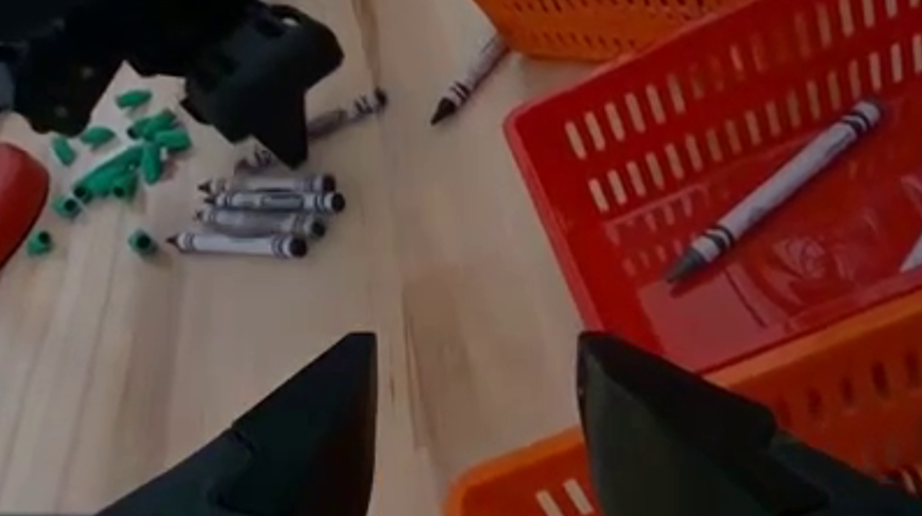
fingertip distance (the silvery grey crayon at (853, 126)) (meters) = 0.191
